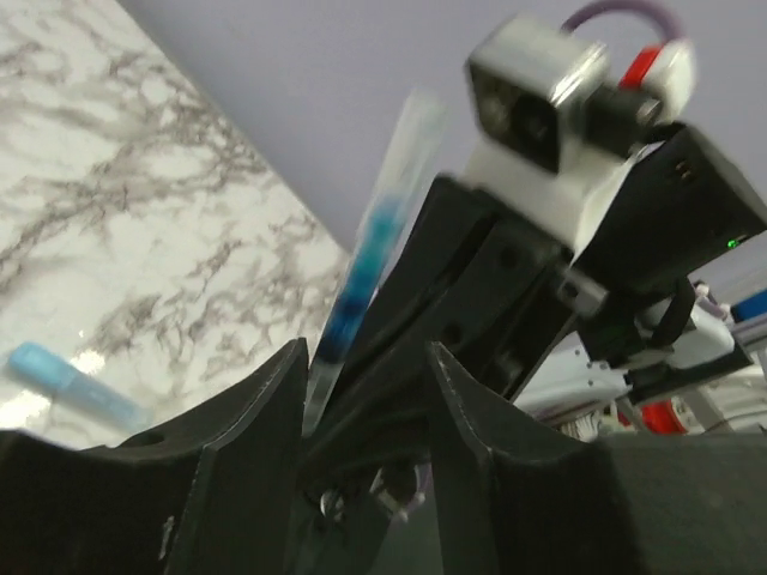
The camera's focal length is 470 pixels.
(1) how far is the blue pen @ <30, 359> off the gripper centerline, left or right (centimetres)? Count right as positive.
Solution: -27.4
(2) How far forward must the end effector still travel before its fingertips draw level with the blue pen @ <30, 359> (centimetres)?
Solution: 11.3
